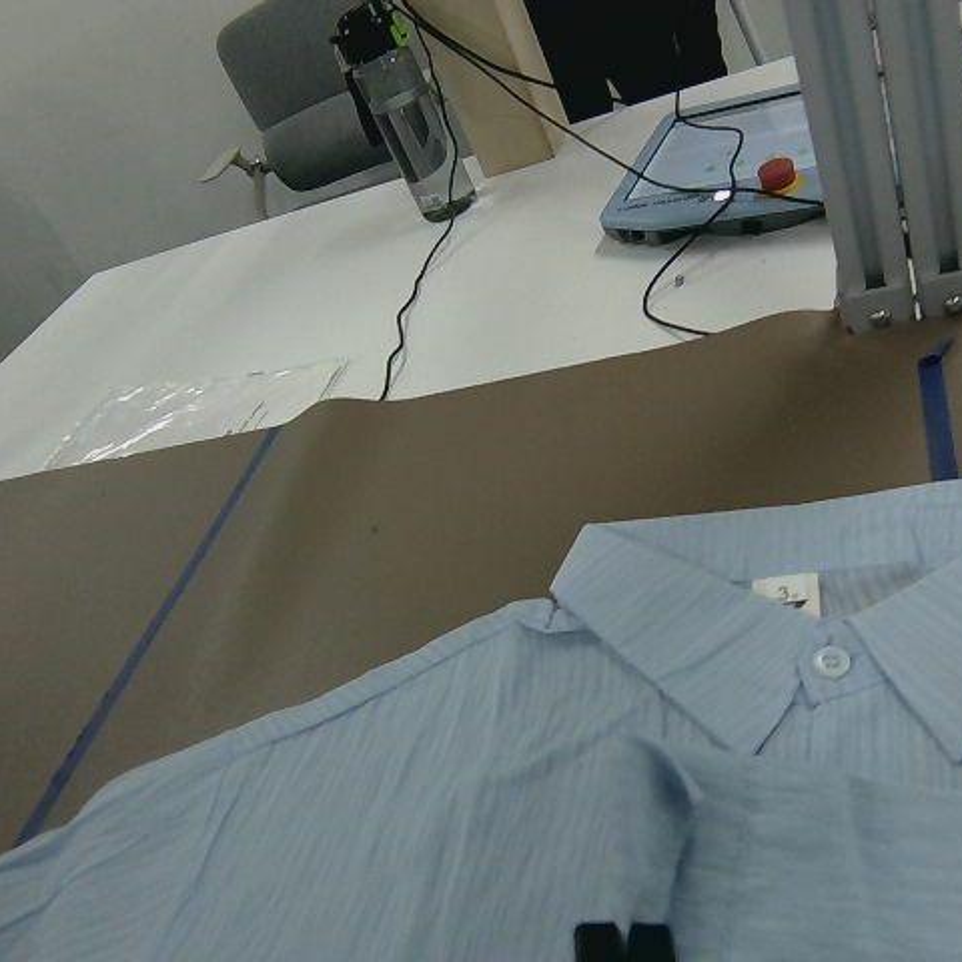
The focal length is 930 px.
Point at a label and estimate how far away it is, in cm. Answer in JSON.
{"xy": [796, 592], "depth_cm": 35.6}
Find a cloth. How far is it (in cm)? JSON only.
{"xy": [457, 806], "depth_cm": 33.9}
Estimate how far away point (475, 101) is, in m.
1.066
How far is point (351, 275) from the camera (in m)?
1.048
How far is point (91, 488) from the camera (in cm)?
65.4
